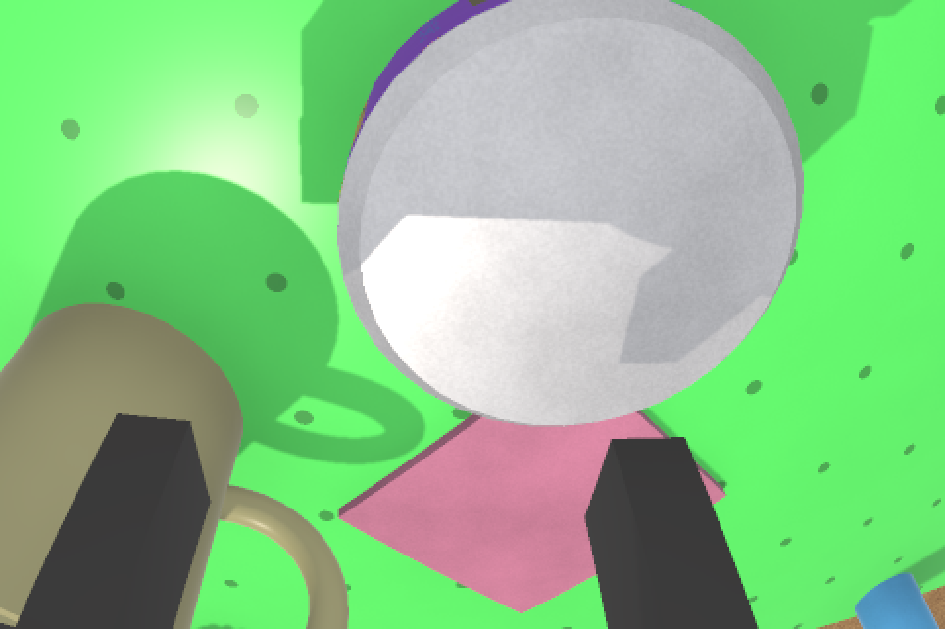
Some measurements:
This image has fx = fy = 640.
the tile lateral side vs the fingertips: right
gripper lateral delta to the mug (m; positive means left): +0.07
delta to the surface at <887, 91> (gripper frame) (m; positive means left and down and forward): -0.11, -0.05, +0.06
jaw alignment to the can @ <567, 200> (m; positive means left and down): -0.03, -0.03
